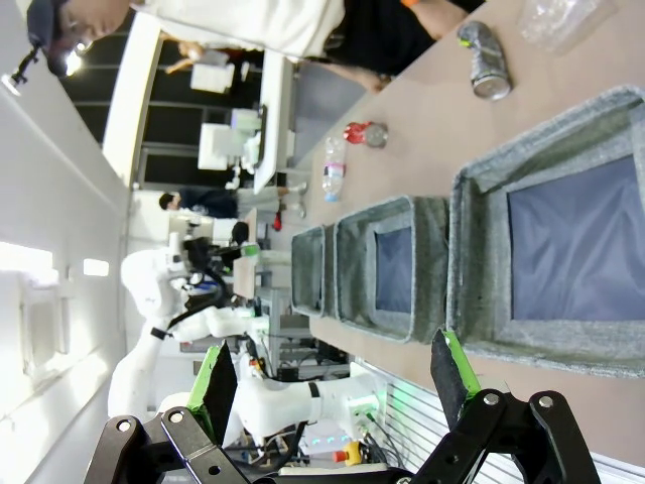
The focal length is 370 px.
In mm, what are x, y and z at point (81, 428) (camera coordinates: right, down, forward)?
(-2315, 1690, 2722)

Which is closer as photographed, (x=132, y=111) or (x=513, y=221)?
(x=513, y=221)

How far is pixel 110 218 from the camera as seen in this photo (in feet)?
15.20

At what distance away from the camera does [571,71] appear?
0.31 metres

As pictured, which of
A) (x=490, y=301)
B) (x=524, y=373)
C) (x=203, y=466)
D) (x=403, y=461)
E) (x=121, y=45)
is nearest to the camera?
(x=203, y=466)

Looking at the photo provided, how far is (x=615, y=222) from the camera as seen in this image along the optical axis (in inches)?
10.76

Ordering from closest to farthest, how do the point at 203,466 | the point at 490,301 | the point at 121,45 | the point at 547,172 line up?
the point at 203,466
the point at 547,172
the point at 490,301
the point at 121,45

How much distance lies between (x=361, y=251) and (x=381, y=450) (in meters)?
0.56

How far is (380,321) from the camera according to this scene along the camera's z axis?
0.73 m

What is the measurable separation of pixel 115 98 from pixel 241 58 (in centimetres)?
203.9

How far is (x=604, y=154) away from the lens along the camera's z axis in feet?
0.91

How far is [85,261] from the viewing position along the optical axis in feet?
11.59

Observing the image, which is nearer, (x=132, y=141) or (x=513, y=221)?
(x=513, y=221)

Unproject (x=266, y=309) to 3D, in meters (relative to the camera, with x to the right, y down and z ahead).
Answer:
(-0.368, 0.379, 2.436)

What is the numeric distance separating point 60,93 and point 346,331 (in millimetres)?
3271

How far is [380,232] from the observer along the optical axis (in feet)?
2.42

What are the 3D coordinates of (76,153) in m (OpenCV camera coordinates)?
(-2.513, -1.011, 3.094)

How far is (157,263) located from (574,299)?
2.834ft

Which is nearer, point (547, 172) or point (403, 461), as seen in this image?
point (547, 172)

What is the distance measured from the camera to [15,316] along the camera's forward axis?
189.1 centimetres

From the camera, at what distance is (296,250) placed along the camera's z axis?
1098 millimetres

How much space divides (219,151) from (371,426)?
3.32 meters

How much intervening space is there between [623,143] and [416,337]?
36.7 centimetres
